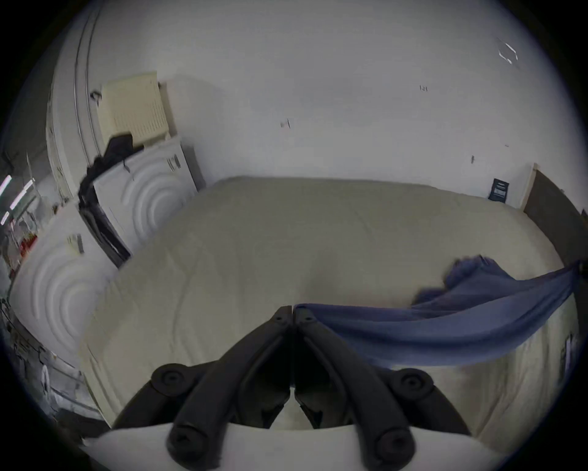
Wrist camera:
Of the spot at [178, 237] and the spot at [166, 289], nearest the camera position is the spot at [166, 289].
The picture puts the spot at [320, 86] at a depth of 0.55 m.
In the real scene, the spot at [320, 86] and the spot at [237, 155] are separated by 0.57 m, point to point.
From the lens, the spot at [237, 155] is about 0.87 m away.
